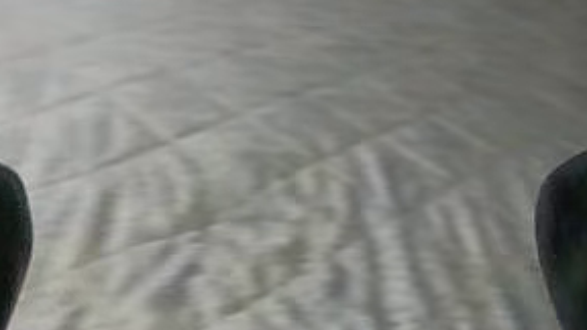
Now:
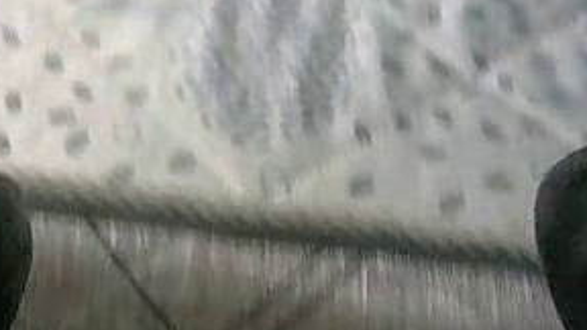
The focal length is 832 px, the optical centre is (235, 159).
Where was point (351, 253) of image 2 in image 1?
out of view
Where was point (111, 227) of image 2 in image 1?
out of view
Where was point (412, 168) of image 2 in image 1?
out of view
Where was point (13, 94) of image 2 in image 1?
out of view
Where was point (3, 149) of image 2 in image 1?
out of view
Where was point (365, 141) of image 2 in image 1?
out of view
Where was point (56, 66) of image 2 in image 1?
out of view
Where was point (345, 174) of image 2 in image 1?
out of view
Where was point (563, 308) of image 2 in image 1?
on the gripper
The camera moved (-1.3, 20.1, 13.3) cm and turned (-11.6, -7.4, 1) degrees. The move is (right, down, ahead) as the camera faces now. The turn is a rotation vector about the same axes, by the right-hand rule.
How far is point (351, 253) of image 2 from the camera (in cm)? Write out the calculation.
Same point in image 1: out of view, so can't triangulate
Estimated depth ≈ 23.2 cm
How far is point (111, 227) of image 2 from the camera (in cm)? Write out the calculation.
Same point in image 1: out of view, so can't triangulate
Estimated depth ≈ 23.0 cm
